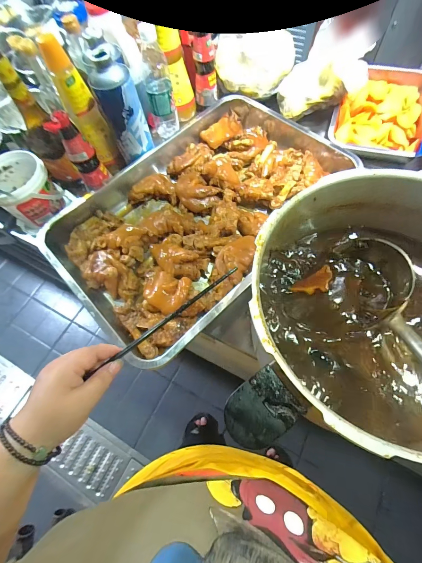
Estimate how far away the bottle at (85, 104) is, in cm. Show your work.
Edge pixels: (40, 34), (117, 172)
Actual size ≈ 32.7 cm
Apparent size = √((117 - 40)² + (172 - 34)²) = 158 px
Focal length ≈ 270 px
Depth = focal length × actual size / apparent size = 270 × 32.7 / 158 = 55.9 cm
